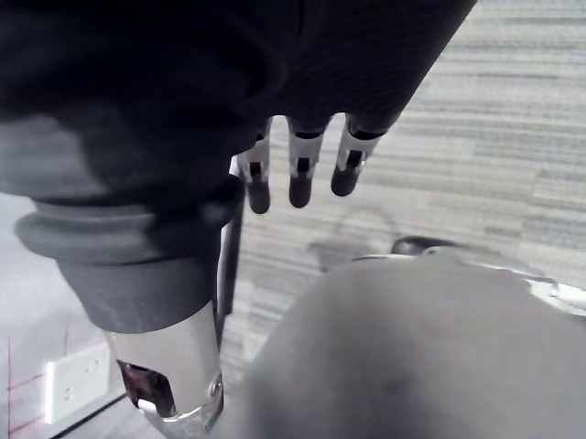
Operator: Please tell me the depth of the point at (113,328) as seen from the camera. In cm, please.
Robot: 6.1 cm, roughly.
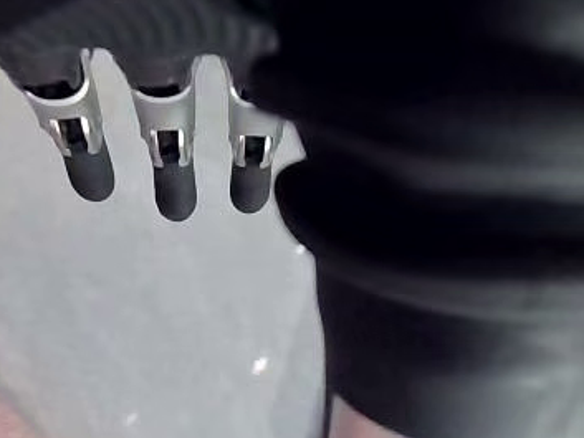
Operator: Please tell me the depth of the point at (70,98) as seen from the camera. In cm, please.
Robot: 12.6 cm, roughly.
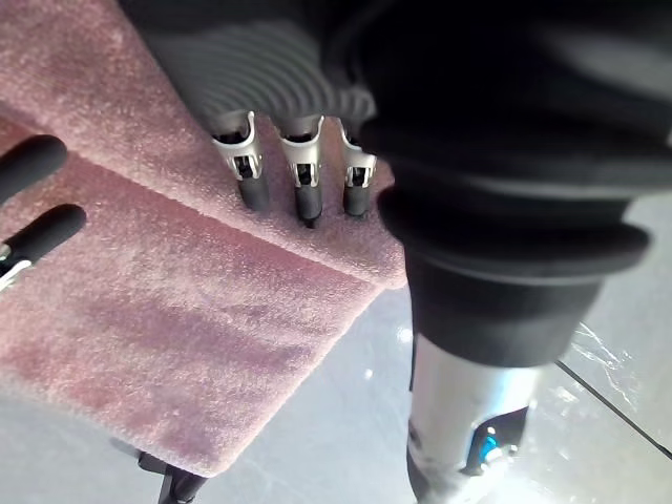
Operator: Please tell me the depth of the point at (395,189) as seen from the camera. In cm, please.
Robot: 6.1 cm, roughly.
